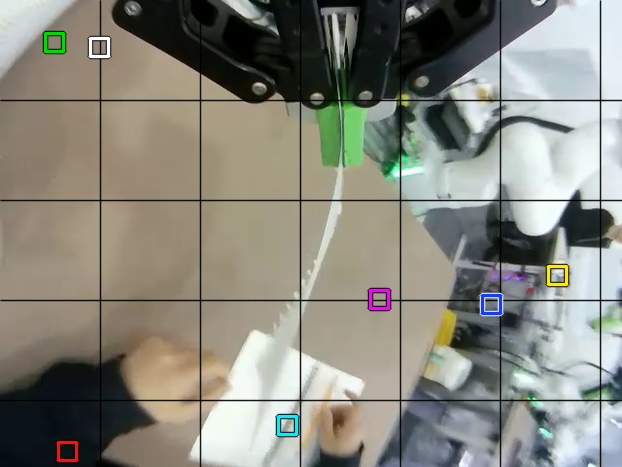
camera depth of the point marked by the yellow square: 189.5 cm
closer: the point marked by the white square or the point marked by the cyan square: The point marked by the white square
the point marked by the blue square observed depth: 254.1 cm
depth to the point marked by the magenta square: 63.8 cm
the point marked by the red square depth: 23.8 cm
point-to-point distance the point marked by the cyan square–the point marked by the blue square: 254.0 cm
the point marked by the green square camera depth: 28.4 cm
